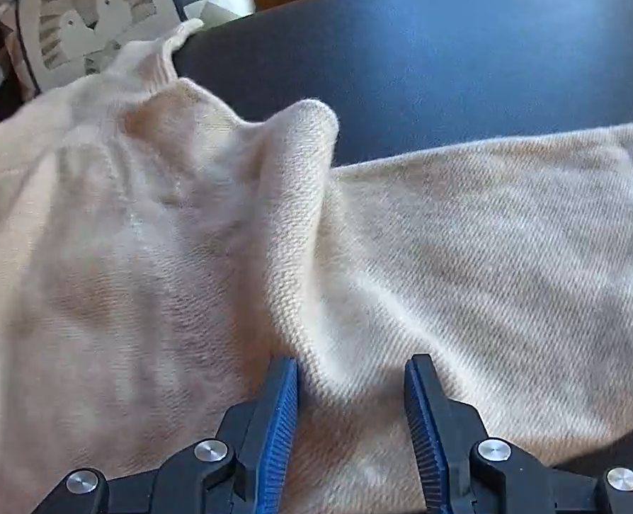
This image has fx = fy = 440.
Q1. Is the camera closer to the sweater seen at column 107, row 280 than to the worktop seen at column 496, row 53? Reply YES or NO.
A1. YES.

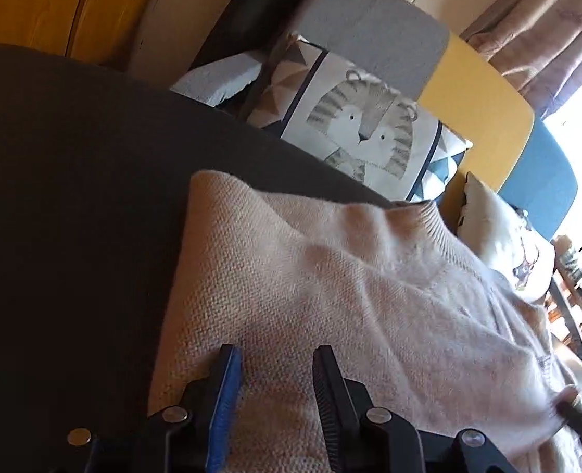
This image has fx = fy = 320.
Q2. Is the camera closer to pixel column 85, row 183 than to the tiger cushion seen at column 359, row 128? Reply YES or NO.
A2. YES.

